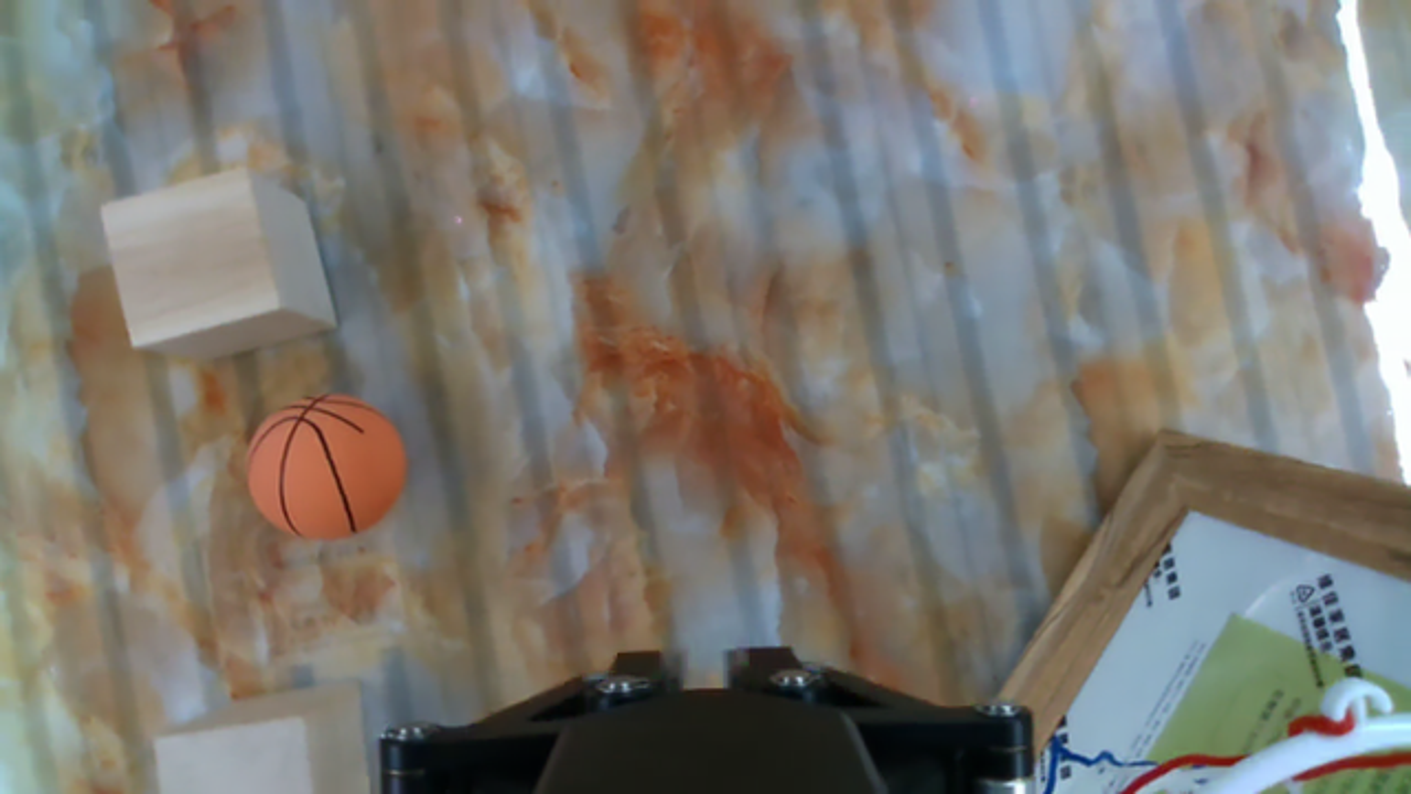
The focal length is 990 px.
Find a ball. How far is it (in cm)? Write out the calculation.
Pixel: (325, 462)
Endpoints: (327, 395), (327, 539)
Span in the image = 539 - 395 = 144 px
Physical span ~ 5.8 cm
Distance from the camera = focal length * physical span / span in the image = 990 * 5.8 / 144 = 39.9 cm
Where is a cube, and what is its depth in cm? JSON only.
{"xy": [223, 285], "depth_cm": 39.2}
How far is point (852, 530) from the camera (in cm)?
44.9
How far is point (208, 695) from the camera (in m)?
0.446
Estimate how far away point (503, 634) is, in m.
0.448
